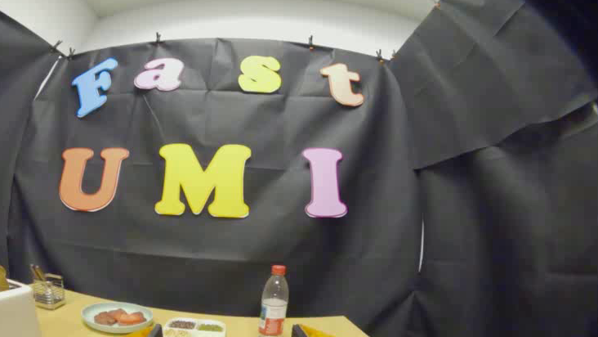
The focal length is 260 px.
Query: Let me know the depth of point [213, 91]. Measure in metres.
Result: 1.062 metres.
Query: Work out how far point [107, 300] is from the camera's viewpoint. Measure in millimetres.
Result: 607 millimetres.
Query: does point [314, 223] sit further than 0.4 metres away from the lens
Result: Yes.
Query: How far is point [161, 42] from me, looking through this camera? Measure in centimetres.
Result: 108.4 centimetres.
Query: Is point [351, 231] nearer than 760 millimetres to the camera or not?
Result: No.
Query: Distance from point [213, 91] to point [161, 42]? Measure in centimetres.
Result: 49.4 centimetres.
